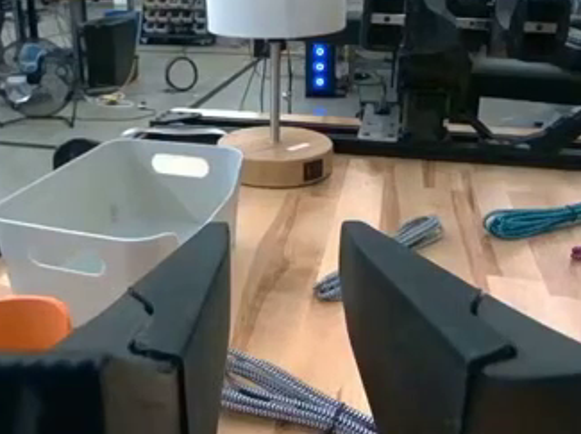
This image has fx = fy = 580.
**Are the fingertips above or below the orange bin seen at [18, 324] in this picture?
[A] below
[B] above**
[B] above

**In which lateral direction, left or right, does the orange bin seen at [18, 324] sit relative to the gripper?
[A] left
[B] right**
[A] left

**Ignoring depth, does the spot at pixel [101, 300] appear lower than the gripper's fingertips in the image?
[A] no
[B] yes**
[B] yes

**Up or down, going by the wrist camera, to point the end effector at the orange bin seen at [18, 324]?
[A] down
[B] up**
[A] down

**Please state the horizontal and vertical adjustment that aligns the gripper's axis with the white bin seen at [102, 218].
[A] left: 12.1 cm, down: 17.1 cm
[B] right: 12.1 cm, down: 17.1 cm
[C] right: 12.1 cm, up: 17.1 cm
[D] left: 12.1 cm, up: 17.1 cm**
[A] left: 12.1 cm, down: 17.1 cm

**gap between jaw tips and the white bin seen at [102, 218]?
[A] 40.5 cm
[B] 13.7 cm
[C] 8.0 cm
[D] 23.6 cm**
[A] 40.5 cm

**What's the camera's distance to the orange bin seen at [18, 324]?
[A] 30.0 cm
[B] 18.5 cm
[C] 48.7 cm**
[A] 30.0 cm

